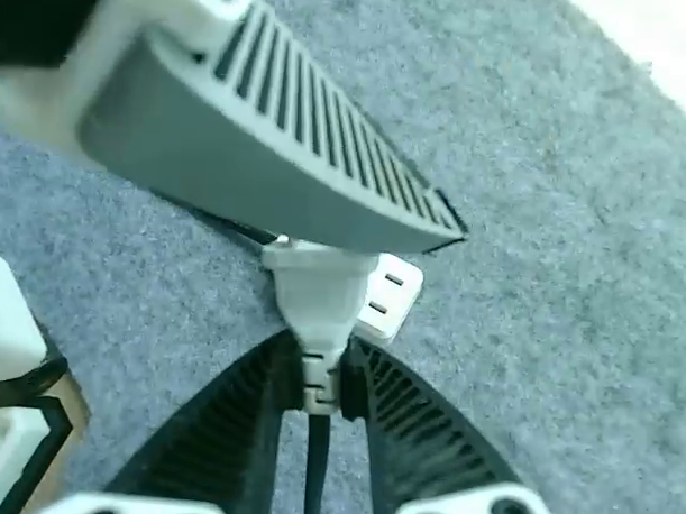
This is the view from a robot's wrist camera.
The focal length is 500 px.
Prompt: Please estimate how far the spot at <30, 277> lies from the spot at <610, 138>. I need it in centimeters. A rough figure will do. Reply in plain English.
Response: A string stretched from the spot at <30, 277> to the spot at <610, 138> would measure 25 centimetres.

Prompt: Give the depth of the spot at <30, 277> relative to the camera. I need it in centimeters. A rough figure will do. Reply in plain English.
Response: Seen from the camera, the spot at <30, 277> lies at a depth of 20 centimetres.

Prompt: Tell me the distance between the camera and the spot at <634, 299>. I need it in centimeters. A rough figure will do. Reply in plain English.
Response: The spot at <634, 299> appears at a camera distance of 20 centimetres.

Prompt: Is the separation between the spot at <389, 113> and the camera under 9 centimetres? Yes or no?
Response: No.

Prompt: Tell me whether the spot at <43, 304> is closer to the camera than the spot at <610, 138>. Yes or no?
Response: Yes.

Prompt: From this vantage point, how far off is the spot at <606, 278>, in centimeters? A rough figure will do. Reply in plain English.
Response: The spot at <606, 278> sits 21 centimetres from the camera.

Prompt: How far into the scene is the spot at <229, 294>, counting from the camera, in centimeters? A rough figure will do. Reply in plain English.
Response: From where the picture was taken, the spot at <229, 294> is about 20 centimetres away.

